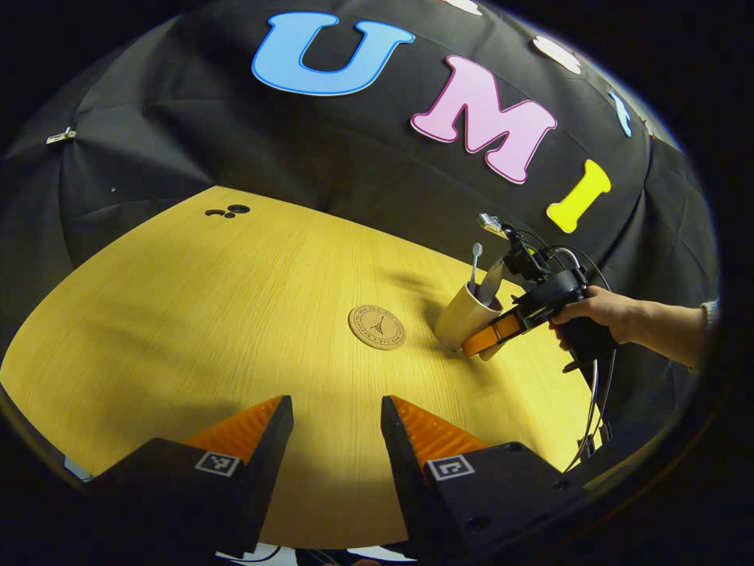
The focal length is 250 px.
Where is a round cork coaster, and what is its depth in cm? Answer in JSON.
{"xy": [376, 326], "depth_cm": 36.0}
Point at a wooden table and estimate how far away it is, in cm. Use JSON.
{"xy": [194, 314], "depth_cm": 25.8}
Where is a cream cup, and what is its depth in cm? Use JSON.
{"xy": [462, 318], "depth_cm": 34.8}
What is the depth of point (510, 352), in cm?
43.6
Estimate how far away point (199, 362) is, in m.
0.21
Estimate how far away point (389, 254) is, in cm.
59.0
